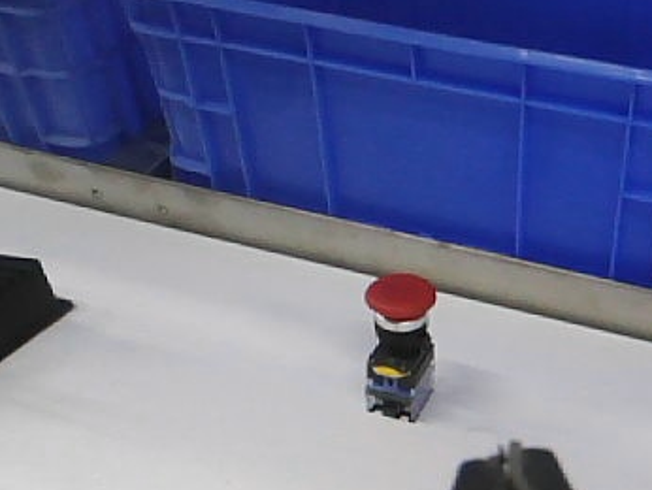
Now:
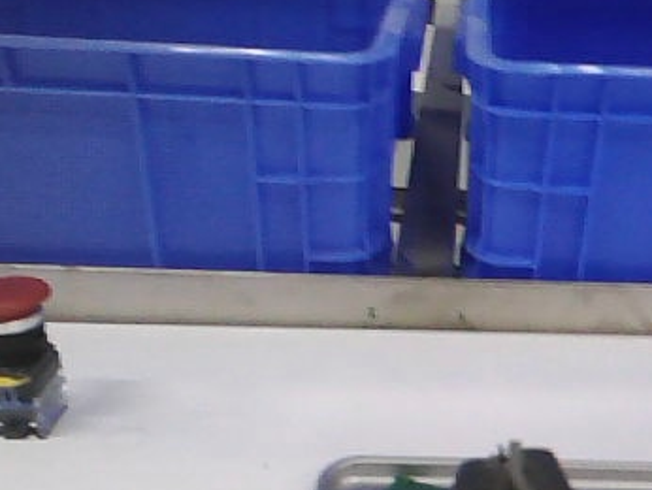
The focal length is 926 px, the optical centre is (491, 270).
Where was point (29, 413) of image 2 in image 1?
[405, 400]
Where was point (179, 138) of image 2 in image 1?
[559, 147]
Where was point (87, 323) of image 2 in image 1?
[447, 294]
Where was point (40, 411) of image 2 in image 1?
[414, 399]
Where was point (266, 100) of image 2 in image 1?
[650, 125]
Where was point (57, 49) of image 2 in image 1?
[464, 55]
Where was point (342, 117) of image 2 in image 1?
out of view
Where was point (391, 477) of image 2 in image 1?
out of view
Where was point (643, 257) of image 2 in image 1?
out of view
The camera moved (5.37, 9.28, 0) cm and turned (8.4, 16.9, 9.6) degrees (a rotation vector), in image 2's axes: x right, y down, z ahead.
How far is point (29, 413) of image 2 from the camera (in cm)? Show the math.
Same point in image 1: (405, 400)
Lens distortion: small
With the camera's turn undone = (405, 400) rotated by (-8.4, -16.9, -9.6) degrees = (144, 596)
Shift in y = 596 − 413 = 183 px
Pixels from centre = 596 − 270 = 326 px
Depth = (focal length × move down − pixels from centre × move ahead) / shift = (926 × 9.28 − 326 × 0) / 183 = (8593.28 − 0) / 183 = 8593.28 / 183 = 47.0 cm
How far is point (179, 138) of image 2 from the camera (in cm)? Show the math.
Same point in image 1: (559, 147)
Lens distortion: small
With the camera's turn undone = (559, 147) rotated by (-8.4, -16.9, -9.6) degrees = (273, 296)
Shift in y = 296 − 138 = 158 px
Pixels from centre = 296 − 270 = 26 px
Depth = (focal length × move down − pixels from centre × move ahead) / shift = (926 × 9.28 − 26 × 0) / 158 = (8593.28 − 0) / 158 = 8593.28 / 158 = 54.4 cm
